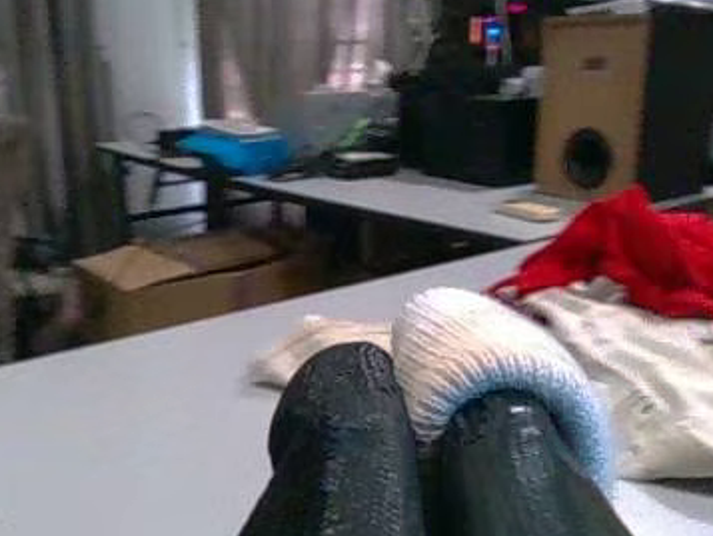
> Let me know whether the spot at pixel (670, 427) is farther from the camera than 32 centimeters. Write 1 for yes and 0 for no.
1
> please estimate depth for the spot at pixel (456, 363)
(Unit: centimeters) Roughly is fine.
8 centimeters
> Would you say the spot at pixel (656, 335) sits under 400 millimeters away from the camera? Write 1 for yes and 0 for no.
0
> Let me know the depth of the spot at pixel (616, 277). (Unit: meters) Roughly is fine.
0.74 meters
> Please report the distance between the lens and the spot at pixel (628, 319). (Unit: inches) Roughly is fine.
27 inches
